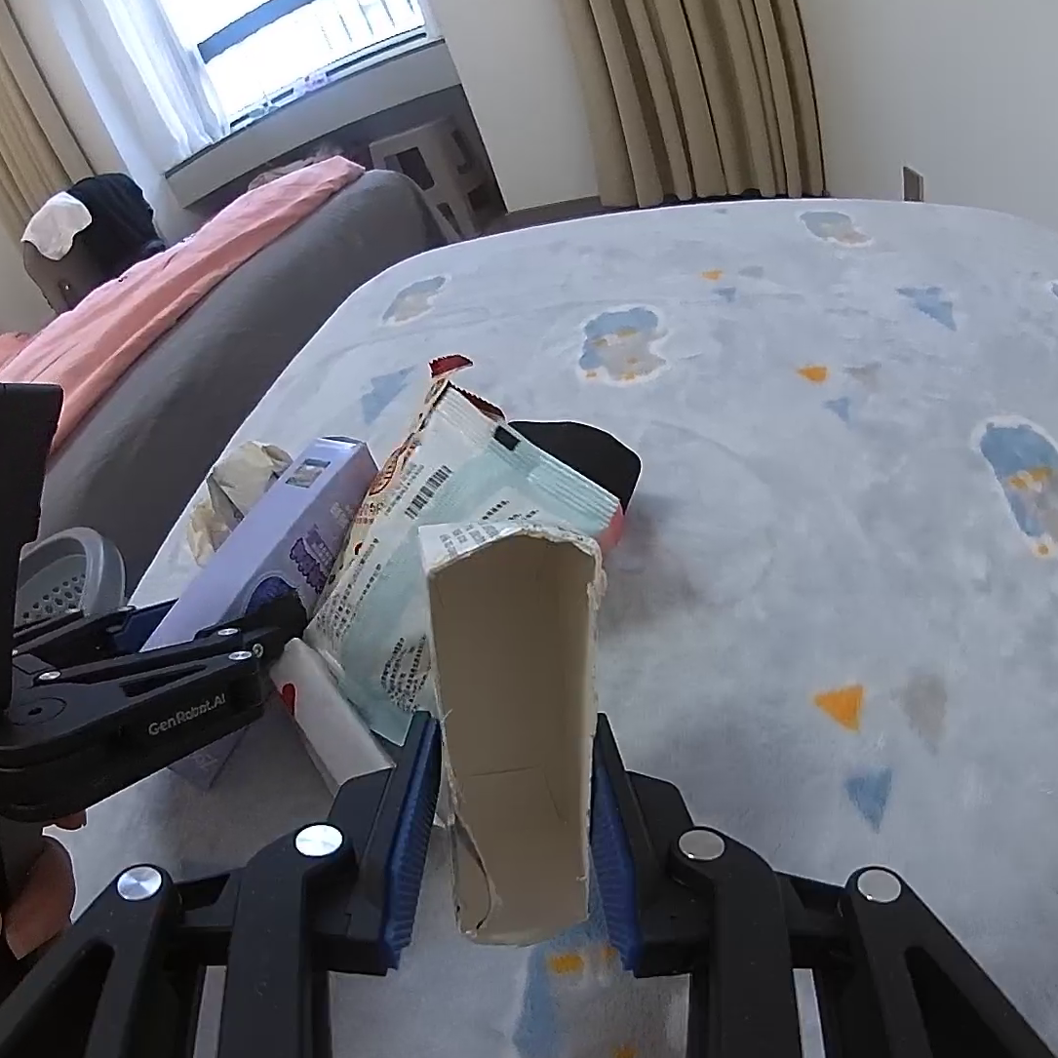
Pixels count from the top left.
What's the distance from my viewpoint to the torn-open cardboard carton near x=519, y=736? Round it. Approx. 0.09 m.
